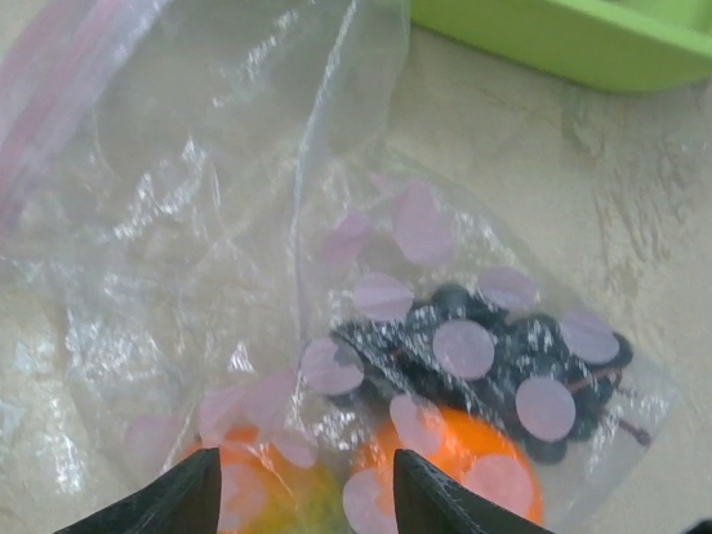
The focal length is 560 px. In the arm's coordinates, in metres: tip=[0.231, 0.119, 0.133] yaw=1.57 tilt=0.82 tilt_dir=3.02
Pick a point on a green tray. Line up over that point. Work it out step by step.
Green tray: at (626, 45)
Spot straight below the gripper: (284, 426)
Error right in the picture ≈ 0.148 m
Error up in the picture ≈ 0.159 m
Picture right, in the arm's axes = (cos(yaw), sin(yaw)) = (cos(1.57), sin(1.57)) = (0.001, 1.000)
Picture up, in the arm's axes = (-sin(yaw), cos(yaw)) = (-1.000, 0.001)
Move = error right · picture right + error up · picture up = 0.148 · (0.001, 1.000) + 0.159 · (-1.000, 0.001) = (-0.159, 0.148) m
Target = tip + move = (0.231, 0.119) + (-0.159, 0.148) = (0.072, 0.267) m
Distance to move = √((-0.159)² + 0.148²) = 0.217 m
Lined up before the move (within 0.02 m)? 0.217 ≥ 0.02, so no
